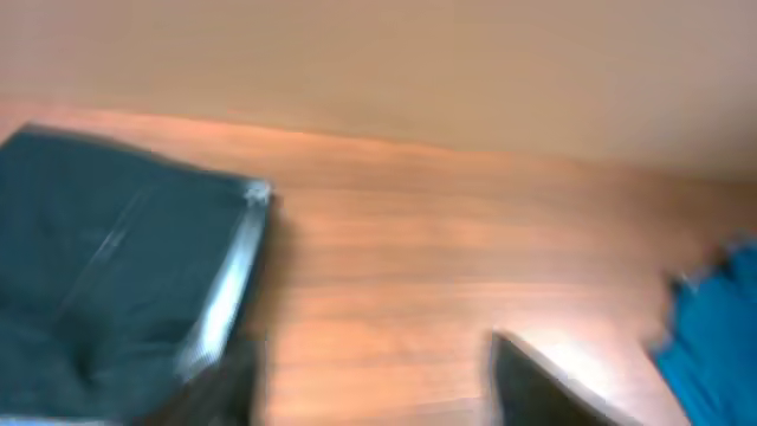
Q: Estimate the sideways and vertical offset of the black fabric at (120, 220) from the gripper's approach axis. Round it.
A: left: 23 centimetres; down: 8 centimetres
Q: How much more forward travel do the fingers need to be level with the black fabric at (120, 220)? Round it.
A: 23 centimetres
